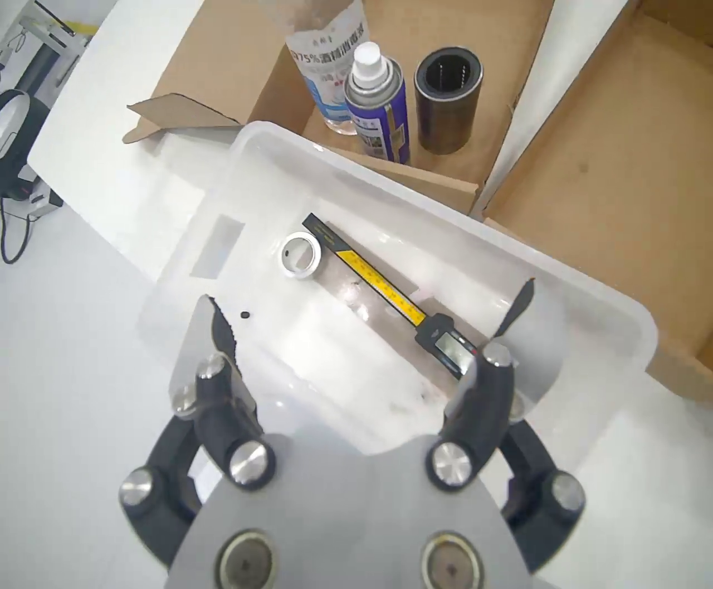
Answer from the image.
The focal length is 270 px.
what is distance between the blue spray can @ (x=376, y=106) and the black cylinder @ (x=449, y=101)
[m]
approximately 0.057 m

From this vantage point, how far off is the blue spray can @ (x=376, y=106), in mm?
approximately 181 mm

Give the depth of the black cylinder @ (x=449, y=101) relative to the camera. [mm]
approximately 191 mm

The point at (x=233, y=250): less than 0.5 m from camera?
yes

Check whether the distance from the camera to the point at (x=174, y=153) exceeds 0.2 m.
yes

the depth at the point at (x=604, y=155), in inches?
approximately 8.7 in

